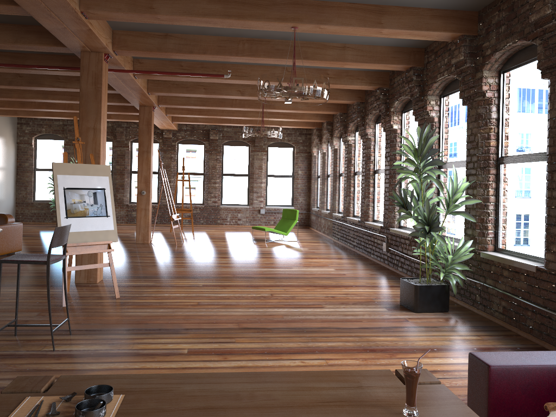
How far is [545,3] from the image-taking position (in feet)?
13.2

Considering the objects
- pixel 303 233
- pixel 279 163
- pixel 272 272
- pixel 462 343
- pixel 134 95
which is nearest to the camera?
pixel 462 343

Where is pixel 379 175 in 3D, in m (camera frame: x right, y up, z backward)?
(1.99, 0.22, -9.45)

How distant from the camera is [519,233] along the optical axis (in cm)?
493

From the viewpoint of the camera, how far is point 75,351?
3.83 meters

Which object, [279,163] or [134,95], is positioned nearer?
[134,95]

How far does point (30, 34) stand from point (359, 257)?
674cm

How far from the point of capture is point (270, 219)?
1594 cm

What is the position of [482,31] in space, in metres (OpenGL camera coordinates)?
(2.27, 1.72, -5.34)

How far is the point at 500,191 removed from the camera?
5.28m

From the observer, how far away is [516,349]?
4148mm

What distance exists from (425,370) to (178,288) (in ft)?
15.1

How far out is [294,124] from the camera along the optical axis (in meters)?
14.1

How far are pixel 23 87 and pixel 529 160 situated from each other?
28.7 feet

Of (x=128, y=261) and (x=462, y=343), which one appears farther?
(x=128, y=261)

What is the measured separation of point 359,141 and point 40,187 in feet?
34.1

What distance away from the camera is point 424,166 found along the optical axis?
5.27m

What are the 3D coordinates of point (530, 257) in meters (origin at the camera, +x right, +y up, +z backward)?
(2.48, -0.70, -4.72)

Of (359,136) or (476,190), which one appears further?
(359,136)

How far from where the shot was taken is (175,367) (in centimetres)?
355

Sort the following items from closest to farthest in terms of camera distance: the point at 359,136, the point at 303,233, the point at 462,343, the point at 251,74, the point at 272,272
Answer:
the point at 462,343 < the point at 272,272 < the point at 251,74 < the point at 359,136 < the point at 303,233

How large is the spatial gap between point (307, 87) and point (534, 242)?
2.72 m

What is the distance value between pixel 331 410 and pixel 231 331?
284cm
